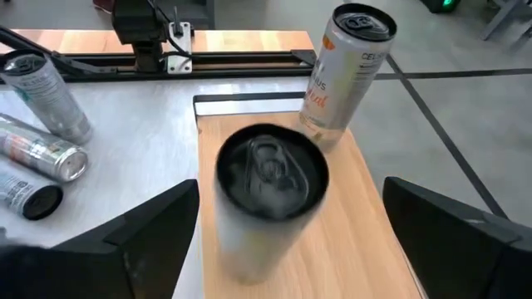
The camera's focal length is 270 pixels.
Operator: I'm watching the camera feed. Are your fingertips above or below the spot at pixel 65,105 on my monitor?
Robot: below
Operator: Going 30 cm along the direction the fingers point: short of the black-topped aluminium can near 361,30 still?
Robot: nope
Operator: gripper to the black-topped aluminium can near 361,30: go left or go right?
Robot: right
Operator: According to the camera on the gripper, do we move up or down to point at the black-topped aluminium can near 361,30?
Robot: up
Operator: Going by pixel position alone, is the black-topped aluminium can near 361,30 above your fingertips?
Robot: yep
